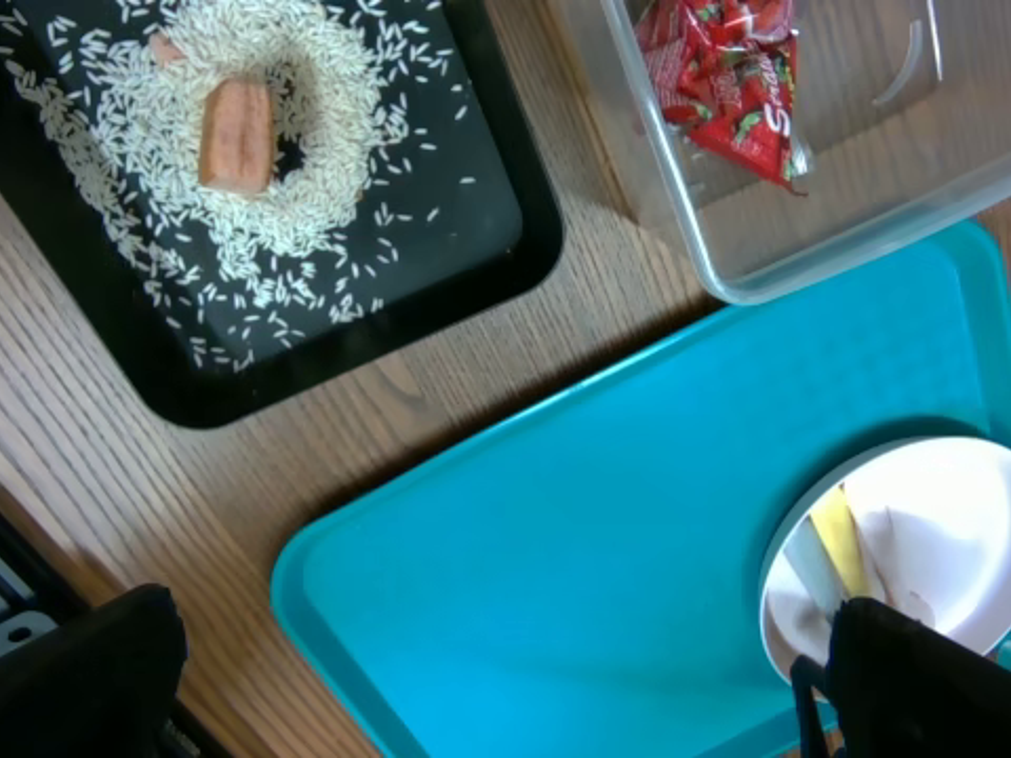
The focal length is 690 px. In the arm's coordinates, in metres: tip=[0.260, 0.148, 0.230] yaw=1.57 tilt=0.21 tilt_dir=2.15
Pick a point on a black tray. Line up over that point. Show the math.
Black tray: at (451, 281)
Going straight down, the gripper lands at: (419, 284)
Error right in the picture ≈ 0.015 m
Error up in the picture ≈ 0.001 m
Picture right, in the arm's axes = (cos(yaw), sin(yaw)) = (cos(1.57), sin(1.57)) = (0.001, 1.000)
Picture up, in the arm's axes = (-sin(yaw), cos(yaw)) = (-1.000, 0.001)
Move = error right × picture right + error up × picture up = 0.015 × (0.001, 1.000) + 0.001 × (-1.000, 0.001) = (-0.001, 0.015) m
Goal = tip + move = (0.260, 0.148) + (-0.001, 0.015) = (0.259, 0.163) m
Length of the move = √((-0.001)² + 0.015²) = 0.015 m
Lined up already (within 0.02 m)? 0.015 < 0.02, so yes
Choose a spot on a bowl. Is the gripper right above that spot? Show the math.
Bowl: at (948, 495)
Going straight down, the gripper lands at: (419, 284)
Error right in the picture ≈ 0.304 m
Error up in the picture ≈ -0.133 m
Picture right, in the arm's axes = (cos(yaw), sin(yaw)) = (cos(1.57), sin(1.57)) = (0.001, 1.000)
Picture up, in the arm's axes = (-sin(yaw), cos(yaw)) = (-1.000, 0.001)
Move = error right × picture right + error up × picture up = 0.304 × (0.001, 1.000) + (-0.133) × (-1.000, 0.001) = (0.133, 0.304) m
Goal = tip + move = (0.260, 0.148) + (0.133, 0.304) = (0.393, 0.452) m
Length of the move = √(0.133² + 0.304²) = 0.332 m
Lined up (within 0.02 m)? 0.332 ≥ 0.02, so no
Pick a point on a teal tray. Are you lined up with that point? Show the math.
Teal tray: at (517, 601)
Going straight down, the gripper lands at: (419, 284)
Error right in the picture ≈ 0.048 m
Error up in the picture ≈ -0.182 m
Picture right, in the arm's axes = (cos(yaw), sin(yaw)) = (cos(1.57), sin(1.57)) = (0.001, 1.000)
Picture up, in the arm's axes = (-sin(yaw), cos(yaw)) = (-1.000, 0.001)
Move = error right × picture right + error up × picture up = 0.048 × (0.001, 1.000) + (-0.182) × (-1.000, 0.001) = (0.182, 0.048) m
Goal = tip + move = (0.260, 0.148) + (0.182, 0.048) = (0.442, 0.196) m
Length of the move = √(0.182² + 0.048²) = 0.188 m
Lined up (within 0.02 m)? 0.188 ≥ 0.02, so no
